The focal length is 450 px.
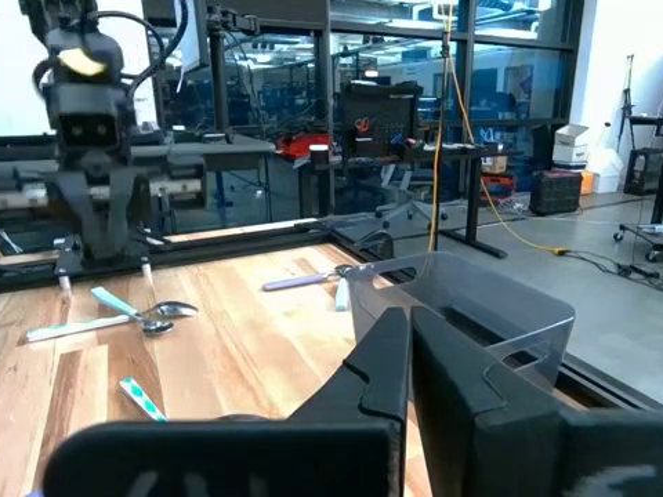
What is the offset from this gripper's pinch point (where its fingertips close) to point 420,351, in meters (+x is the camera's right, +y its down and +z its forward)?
(-0.002, 0.001, -0.024)

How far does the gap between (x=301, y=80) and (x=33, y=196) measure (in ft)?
11.67

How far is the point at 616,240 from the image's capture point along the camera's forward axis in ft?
11.46

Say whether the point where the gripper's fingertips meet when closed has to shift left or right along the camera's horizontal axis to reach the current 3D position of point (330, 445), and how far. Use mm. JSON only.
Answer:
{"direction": "left", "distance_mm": 19}

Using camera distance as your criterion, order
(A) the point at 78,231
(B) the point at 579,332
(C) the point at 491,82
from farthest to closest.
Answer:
(C) the point at 491,82
(B) the point at 579,332
(A) the point at 78,231

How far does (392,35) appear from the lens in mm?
3907

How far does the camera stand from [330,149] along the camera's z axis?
8.518ft

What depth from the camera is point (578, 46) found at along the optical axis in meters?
4.79

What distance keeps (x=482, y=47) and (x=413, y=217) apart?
2056mm

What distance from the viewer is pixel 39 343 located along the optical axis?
1.685 feet

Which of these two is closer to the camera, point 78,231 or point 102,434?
point 102,434

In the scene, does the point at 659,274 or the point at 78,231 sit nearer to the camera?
the point at 78,231

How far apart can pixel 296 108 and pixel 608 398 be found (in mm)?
3656

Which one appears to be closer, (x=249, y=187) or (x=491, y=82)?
(x=249, y=187)

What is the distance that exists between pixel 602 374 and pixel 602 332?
83.10 inches

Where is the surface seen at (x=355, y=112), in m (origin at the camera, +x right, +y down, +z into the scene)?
(0.130, -0.705, 2.323)

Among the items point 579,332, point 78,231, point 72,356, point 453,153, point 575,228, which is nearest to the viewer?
point 78,231

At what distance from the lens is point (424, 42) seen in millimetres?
4004

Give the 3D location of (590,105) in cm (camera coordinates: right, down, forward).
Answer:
(291.7, -161.1, 481.2)

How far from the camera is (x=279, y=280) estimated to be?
2.133 feet

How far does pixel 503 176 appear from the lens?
457.9 cm

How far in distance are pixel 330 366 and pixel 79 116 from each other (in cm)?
31.3

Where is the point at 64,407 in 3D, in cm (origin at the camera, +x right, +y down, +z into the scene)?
(-23.1, 13.8, 40.3)

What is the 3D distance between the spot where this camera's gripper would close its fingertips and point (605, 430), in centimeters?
7.5

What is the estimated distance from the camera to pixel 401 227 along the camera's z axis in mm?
3942

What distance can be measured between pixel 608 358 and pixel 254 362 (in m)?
2.01

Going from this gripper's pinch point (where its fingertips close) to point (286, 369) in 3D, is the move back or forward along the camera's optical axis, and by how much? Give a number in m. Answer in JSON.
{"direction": "forward", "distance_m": 0.340}
